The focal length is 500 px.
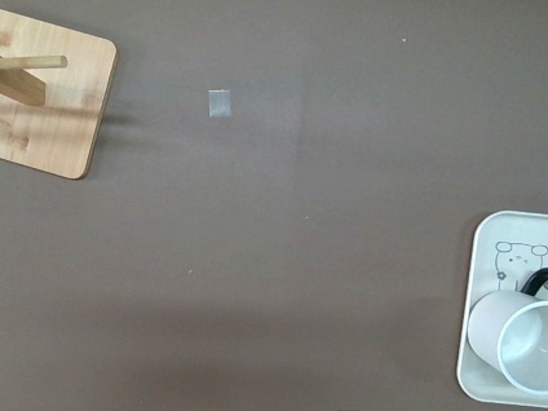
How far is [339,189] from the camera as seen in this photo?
583 mm

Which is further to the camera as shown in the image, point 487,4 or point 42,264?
point 487,4

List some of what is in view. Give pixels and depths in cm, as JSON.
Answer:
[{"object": "cup", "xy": [530, 341], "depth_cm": 58.1}]

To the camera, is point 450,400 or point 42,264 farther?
point 450,400

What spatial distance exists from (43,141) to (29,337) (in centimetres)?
23.1

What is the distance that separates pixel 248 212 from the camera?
1.887 feet

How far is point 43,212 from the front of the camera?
0.56m

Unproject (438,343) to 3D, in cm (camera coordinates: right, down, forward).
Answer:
(19.0, 16.0, 59.2)

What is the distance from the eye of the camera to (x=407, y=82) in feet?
1.93

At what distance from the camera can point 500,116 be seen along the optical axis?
59.6 centimetres

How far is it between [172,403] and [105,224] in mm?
226

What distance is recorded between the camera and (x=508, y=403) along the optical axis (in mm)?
593

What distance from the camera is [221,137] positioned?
22.55 inches

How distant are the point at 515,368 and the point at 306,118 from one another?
0.36m

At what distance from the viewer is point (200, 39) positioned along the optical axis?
57.0 cm

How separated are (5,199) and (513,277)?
592 millimetres

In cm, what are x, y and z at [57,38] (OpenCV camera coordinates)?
(-24.3, -18.8, 55.0)
